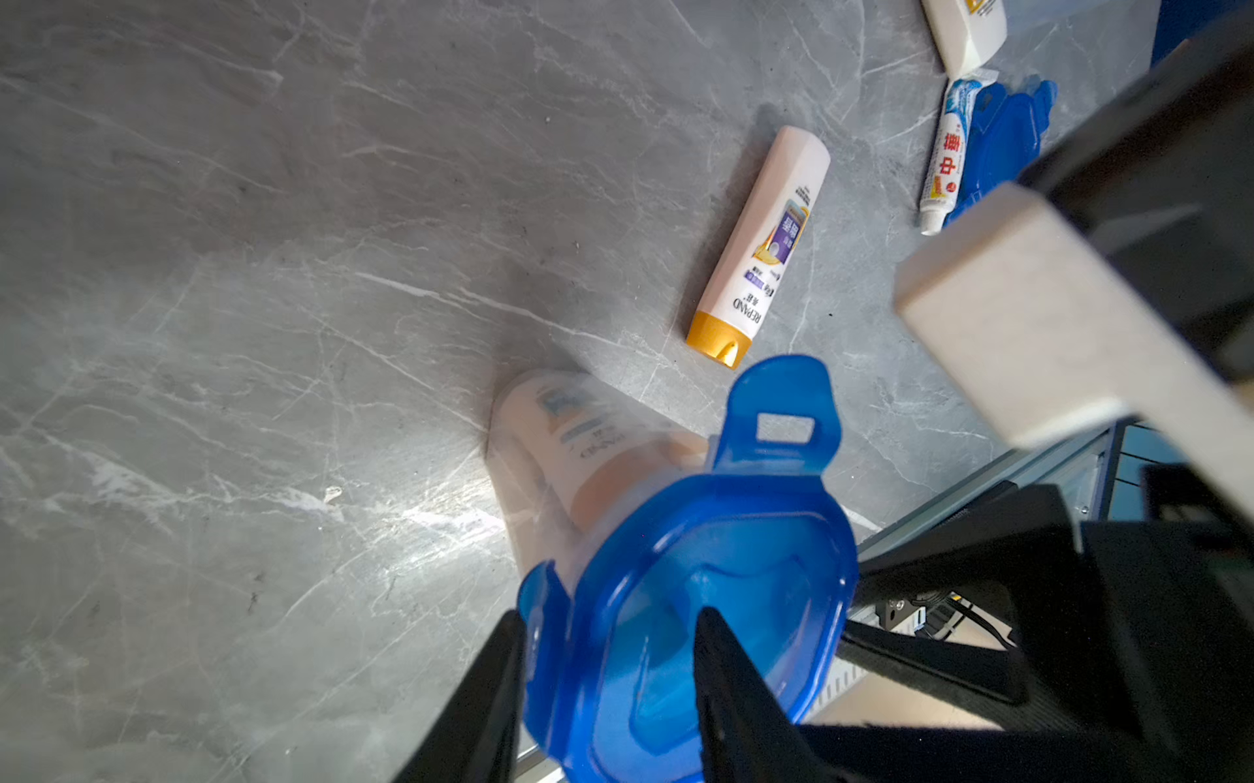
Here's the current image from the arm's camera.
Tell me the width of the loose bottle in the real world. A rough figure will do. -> 3 cm
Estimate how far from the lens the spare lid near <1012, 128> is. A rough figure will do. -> 32 cm
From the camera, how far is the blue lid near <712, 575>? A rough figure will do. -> 10 cm
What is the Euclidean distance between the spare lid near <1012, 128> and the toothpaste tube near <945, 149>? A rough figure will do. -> 8 cm
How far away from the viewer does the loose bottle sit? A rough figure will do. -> 23 cm
